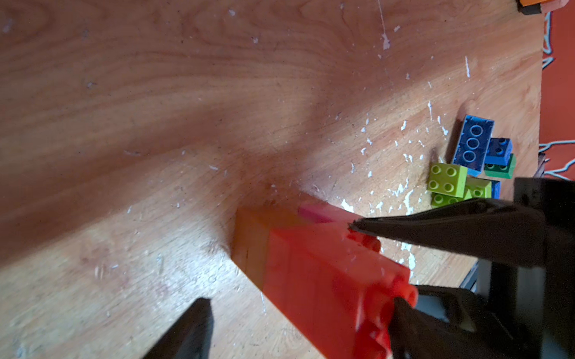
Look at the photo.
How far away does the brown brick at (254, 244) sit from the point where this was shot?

around 145 mm

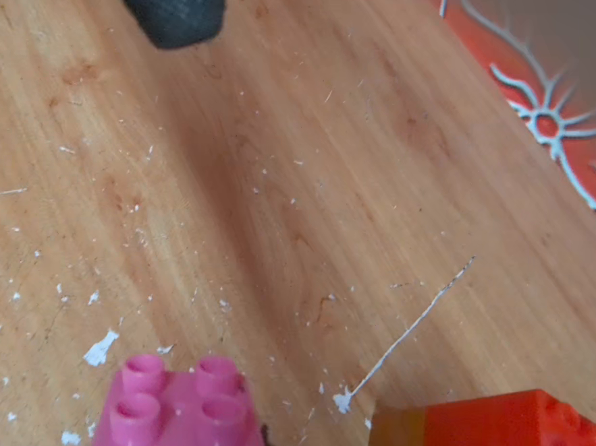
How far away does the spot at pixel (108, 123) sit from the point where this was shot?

around 264 mm

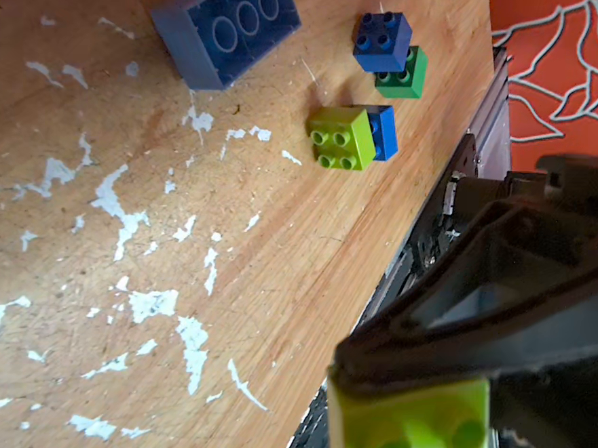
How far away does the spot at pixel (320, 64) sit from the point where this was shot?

around 293 mm

